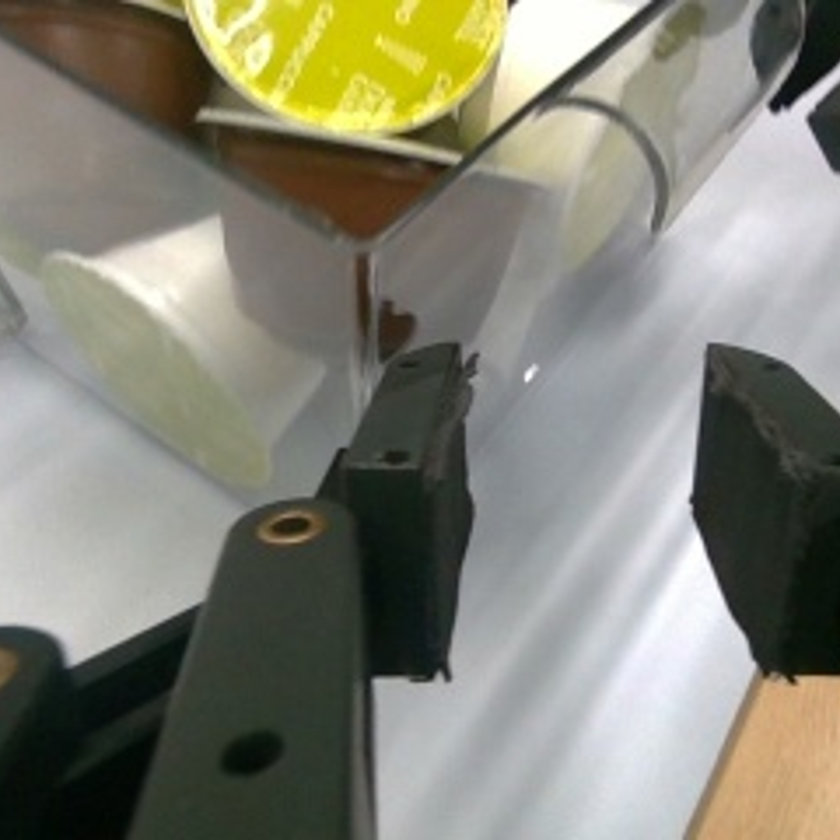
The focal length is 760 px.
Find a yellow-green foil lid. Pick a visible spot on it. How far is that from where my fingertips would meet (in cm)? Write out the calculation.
Where the fingertips would meet: at (600, 470), depth: about 11.4 cm
Yellow-green foil lid: at (358, 64), depth: about 12.6 cm
Ahead = object depth - fingertip depth = 12.6 - 11.4 = 1.2 cm
Right of the fingertips: about -3.9 cm
Down from the fingertips: about -6.7 cm
Straight-line distance = sqrt(ahead^2 + right^2 + down^2) = sqrt(1.2^2 + (-3.9)^2 + (-6.7)^2) = 7.8 cm
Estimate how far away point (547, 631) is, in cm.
15.8
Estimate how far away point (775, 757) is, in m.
0.163
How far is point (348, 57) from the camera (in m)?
0.126
